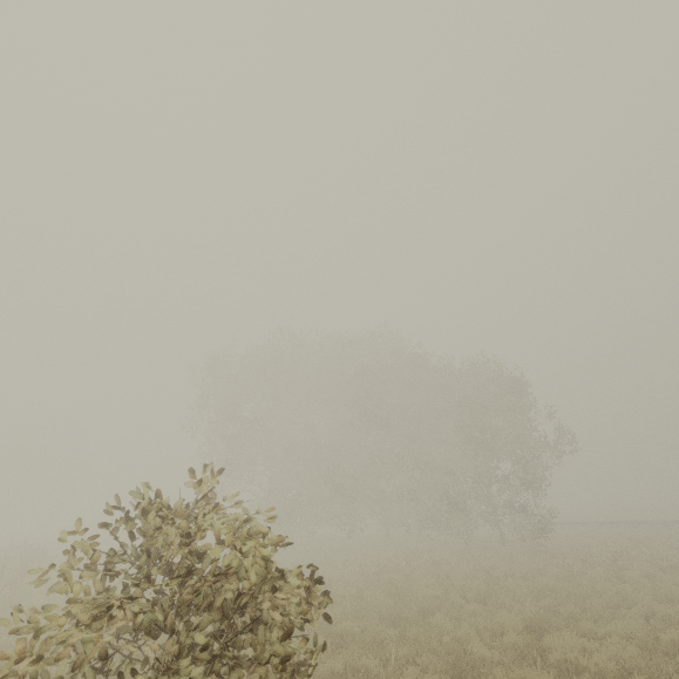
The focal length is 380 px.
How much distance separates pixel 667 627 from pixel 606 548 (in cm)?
1331

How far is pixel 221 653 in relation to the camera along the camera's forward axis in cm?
418

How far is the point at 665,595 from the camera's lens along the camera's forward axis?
11415mm

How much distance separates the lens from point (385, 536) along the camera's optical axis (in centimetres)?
2809

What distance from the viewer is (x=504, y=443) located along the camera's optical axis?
76.3ft

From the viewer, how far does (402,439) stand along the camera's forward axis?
27.1m

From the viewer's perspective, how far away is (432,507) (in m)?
25.4

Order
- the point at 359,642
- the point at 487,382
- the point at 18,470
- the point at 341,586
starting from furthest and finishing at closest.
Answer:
the point at 18,470 > the point at 487,382 > the point at 341,586 > the point at 359,642

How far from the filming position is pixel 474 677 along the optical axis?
742 cm

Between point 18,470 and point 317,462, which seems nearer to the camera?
point 317,462

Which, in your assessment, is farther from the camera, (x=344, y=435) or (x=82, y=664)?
(x=344, y=435)

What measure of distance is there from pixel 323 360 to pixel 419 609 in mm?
22056

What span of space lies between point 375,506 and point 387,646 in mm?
20305

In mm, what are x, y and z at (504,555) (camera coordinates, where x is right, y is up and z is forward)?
(8569, -11325, 19502)

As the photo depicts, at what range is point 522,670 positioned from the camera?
7.02 m

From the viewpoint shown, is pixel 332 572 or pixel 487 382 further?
pixel 487 382

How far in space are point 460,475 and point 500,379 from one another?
6.61 metres

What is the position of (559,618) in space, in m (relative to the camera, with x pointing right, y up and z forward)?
(5.74, -7.34, 9.82)

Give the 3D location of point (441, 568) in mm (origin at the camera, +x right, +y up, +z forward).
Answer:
(4685, -10611, 17291)

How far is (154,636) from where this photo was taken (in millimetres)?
4291

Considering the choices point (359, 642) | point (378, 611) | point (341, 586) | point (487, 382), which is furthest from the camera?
point (487, 382)

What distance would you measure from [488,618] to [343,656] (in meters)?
5.13
